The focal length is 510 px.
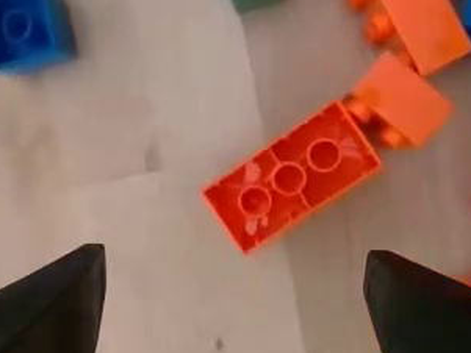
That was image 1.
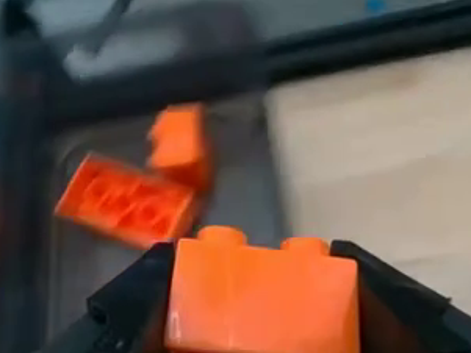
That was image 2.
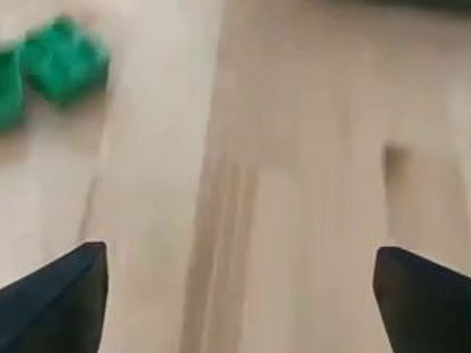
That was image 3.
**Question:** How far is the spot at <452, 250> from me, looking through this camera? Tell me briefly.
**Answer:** It's 25.3 cm away.

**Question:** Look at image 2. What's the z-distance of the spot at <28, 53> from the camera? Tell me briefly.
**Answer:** That's 24.9 cm.

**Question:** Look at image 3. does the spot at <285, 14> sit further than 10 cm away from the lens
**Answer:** yes

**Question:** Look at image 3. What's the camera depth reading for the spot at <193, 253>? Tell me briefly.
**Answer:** 21.2 cm from the camera.

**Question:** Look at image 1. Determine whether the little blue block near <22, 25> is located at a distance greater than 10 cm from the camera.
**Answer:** yes

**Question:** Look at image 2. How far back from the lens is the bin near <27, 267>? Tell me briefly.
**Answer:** I'd say 26.5 cm.

